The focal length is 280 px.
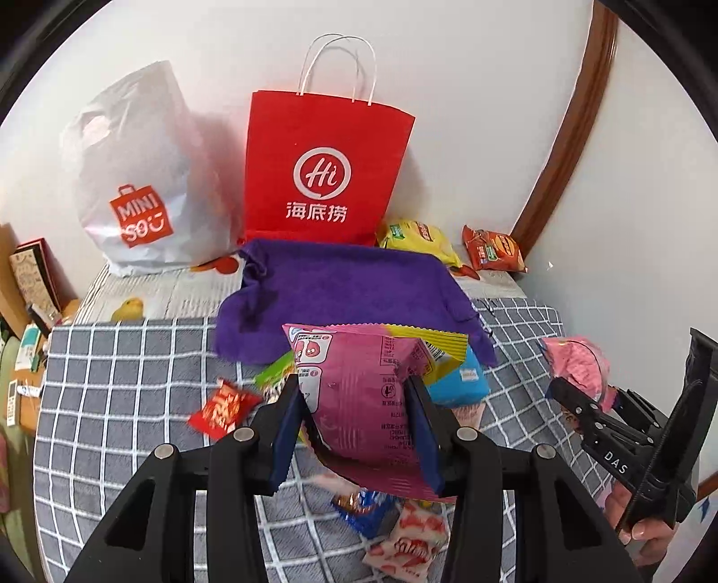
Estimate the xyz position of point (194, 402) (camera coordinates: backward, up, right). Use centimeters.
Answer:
(-24.4, -9.5, -16.8)

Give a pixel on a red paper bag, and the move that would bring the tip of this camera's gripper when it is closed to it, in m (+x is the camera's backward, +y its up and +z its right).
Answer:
(323,175), offset (-0.236, 0.233, -0.044)

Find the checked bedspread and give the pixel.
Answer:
(117, 395)

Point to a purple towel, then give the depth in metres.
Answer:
(341, 292), 0.414 metres

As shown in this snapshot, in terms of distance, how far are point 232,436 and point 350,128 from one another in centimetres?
38.0

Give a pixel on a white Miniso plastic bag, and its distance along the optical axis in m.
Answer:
(135, 180), 0.239 m

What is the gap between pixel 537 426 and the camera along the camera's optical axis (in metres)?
0.30

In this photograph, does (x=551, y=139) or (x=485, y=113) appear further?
(x=551, y=139)

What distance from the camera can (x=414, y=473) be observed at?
102 mm

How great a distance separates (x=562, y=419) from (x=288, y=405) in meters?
0.43

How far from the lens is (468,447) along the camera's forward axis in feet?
0.23

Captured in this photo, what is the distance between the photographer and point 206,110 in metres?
0.31

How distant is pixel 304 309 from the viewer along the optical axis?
37.3 centimetres

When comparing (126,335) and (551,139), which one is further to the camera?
(551,139)

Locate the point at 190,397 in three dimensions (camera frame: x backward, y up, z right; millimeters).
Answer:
(-245, -91, -173)

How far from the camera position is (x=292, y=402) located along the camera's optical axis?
0.10 meters

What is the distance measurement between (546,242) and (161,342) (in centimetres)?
85.0

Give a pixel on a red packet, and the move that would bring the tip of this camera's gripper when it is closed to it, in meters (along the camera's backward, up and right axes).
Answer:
(220, 408), offset (-0.099, -0.058, -0.126)

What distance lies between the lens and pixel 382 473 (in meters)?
0.10

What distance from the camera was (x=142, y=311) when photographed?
0.996 ft

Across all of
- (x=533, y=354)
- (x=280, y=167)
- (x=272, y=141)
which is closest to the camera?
(x=272, y=141)

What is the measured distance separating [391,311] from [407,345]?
292mm
